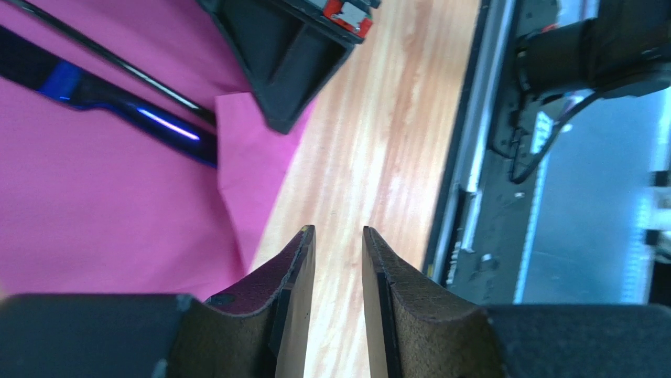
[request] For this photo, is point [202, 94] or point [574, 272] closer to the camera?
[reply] point [202, 94]
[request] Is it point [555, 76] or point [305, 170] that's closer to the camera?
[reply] point [305, 170]
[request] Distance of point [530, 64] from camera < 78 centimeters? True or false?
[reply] true
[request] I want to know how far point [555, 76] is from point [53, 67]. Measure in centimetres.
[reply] about 37.8 centimeters
